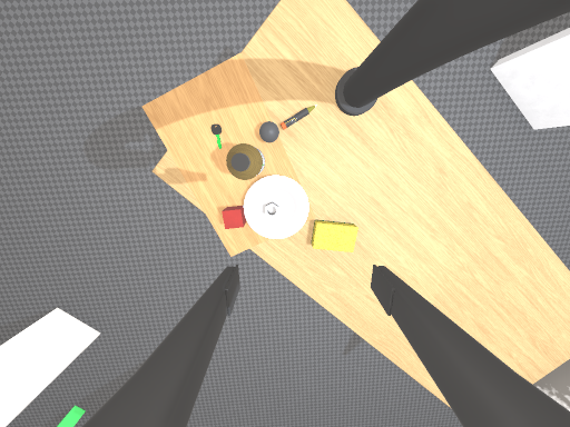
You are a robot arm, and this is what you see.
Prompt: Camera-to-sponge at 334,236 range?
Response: 51 centimeters.

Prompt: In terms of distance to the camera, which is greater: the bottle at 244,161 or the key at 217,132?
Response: The key.

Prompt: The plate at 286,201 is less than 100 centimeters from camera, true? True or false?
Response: True.

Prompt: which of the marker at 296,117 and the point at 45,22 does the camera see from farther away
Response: The point at 45,22.

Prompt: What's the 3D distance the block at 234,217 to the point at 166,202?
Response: 99 centimeters.

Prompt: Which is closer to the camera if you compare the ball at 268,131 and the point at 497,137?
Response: The ball at 268,131.

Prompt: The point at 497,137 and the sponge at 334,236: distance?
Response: 142 centimeters.

